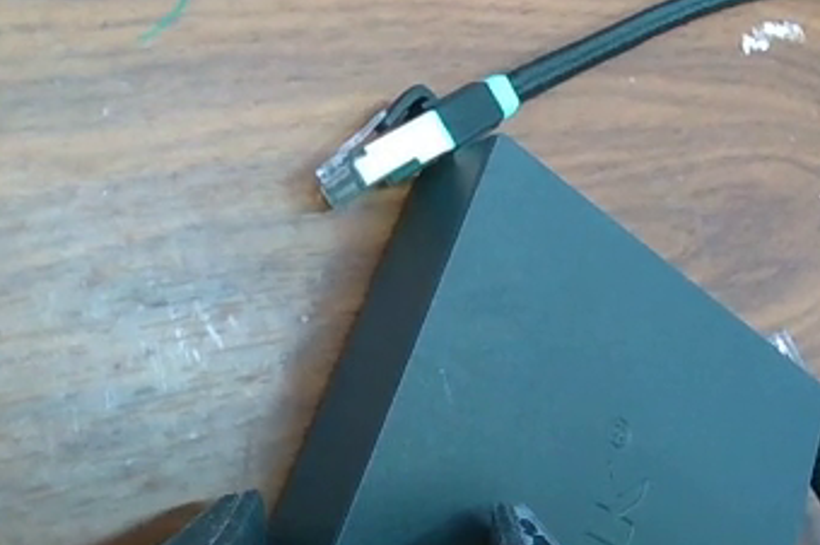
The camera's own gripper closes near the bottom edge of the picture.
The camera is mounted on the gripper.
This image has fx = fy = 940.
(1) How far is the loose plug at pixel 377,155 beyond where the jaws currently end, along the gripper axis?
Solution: The forward distance from the fingertips along the gripper's pointing direction to the loose plug at pixel 377,155 is 2.2 inches.
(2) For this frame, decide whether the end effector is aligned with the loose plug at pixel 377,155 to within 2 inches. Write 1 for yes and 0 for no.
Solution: 1
